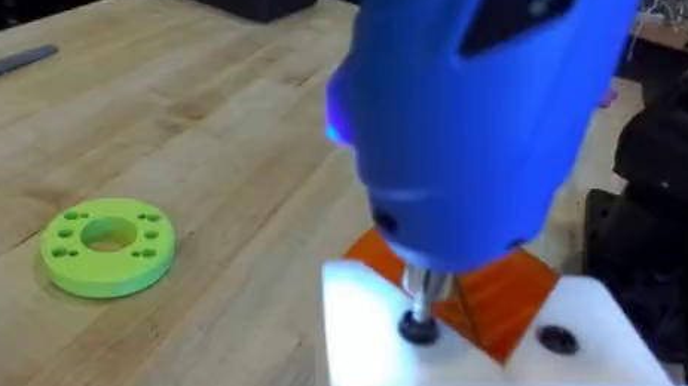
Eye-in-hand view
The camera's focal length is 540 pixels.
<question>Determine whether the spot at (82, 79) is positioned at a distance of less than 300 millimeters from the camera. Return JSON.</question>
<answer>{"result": false}</answer>
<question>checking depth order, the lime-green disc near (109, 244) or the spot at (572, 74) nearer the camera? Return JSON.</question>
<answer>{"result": "spot at (572, 74)"}</answer>
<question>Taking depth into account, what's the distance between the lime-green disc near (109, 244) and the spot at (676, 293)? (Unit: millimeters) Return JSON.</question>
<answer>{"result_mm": 423}</answer>
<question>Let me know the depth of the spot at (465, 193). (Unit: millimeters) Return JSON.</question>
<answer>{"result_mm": 91}</answer>
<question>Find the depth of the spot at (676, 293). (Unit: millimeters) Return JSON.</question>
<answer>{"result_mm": 427}</answer>
